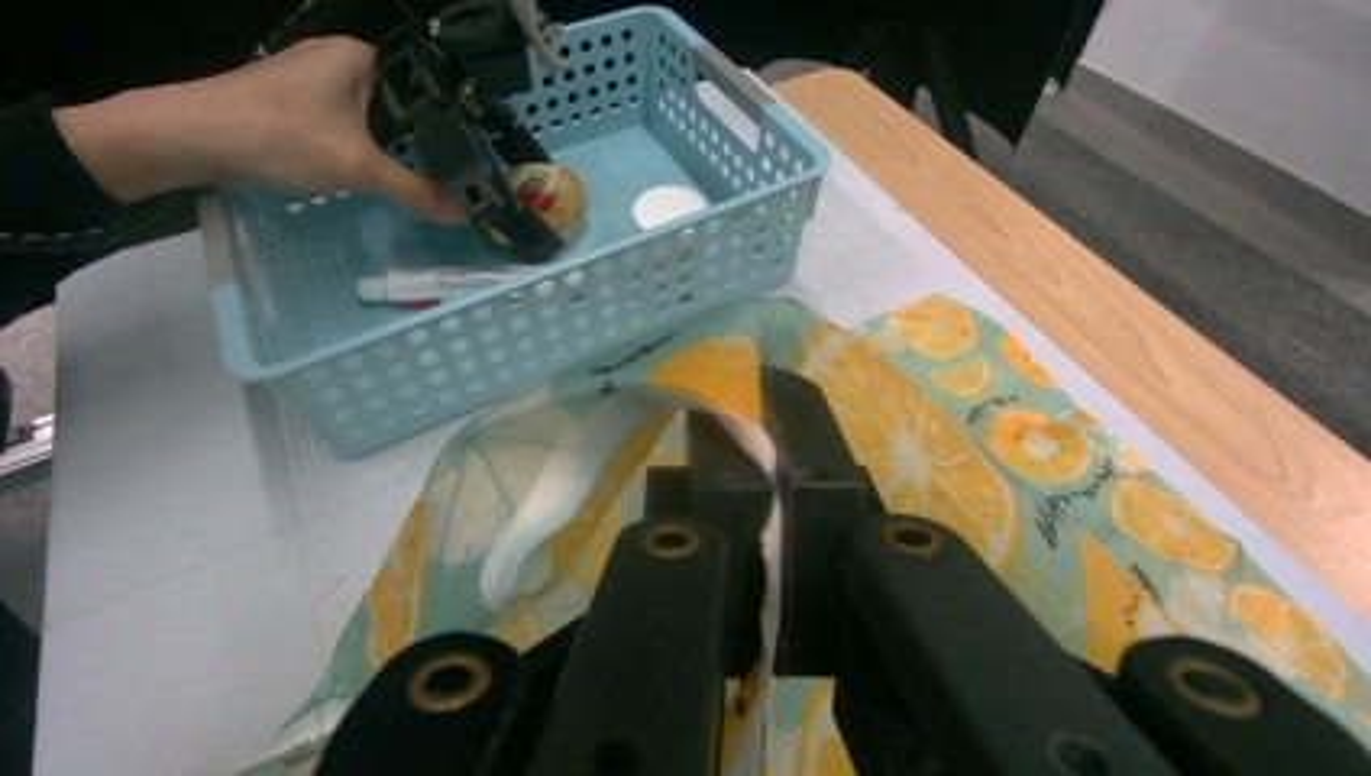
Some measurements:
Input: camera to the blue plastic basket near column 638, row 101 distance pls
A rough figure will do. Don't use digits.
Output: twenty inches
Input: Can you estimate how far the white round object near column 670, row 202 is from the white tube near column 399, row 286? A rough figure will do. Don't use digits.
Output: six inches
